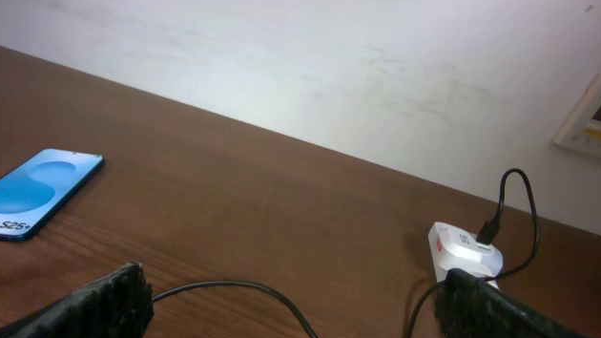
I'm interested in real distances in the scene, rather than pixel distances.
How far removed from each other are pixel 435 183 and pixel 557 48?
293 millimetres

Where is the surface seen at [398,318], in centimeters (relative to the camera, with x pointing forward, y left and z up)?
(31.1, -9.8, -15.0)

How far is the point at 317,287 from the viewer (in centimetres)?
31.9

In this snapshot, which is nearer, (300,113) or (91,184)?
(91,184)

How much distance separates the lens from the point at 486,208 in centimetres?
58.3

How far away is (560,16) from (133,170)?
67.5cm

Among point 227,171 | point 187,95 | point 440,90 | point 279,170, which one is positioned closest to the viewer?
point 227,171

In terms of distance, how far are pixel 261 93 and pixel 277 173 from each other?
7.98 inches

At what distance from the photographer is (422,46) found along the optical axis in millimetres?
532

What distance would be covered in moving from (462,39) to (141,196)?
0.546 metres

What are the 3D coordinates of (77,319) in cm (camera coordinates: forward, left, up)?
(6.6, 4.8, -3.3)

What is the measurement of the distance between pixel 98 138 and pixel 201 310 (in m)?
0.341

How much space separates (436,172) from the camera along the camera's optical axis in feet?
2.035

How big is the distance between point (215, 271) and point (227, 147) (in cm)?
27.6

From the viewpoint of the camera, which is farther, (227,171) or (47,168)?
(227,171)

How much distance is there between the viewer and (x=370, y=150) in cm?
62.9

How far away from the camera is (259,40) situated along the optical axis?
0.582 m

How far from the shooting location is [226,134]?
0.586 meters

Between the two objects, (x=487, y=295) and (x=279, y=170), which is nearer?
(x=487, y=295)

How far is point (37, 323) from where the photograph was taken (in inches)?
2.30

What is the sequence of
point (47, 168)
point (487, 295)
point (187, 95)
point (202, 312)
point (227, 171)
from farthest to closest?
point (187, 95) > point (227, 171) > point (47, 168) > point (202, 312) > point (487, 295)

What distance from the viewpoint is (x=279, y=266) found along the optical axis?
1.087 feet

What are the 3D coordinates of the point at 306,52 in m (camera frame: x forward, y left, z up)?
(0.574, -0.011, 0.217)
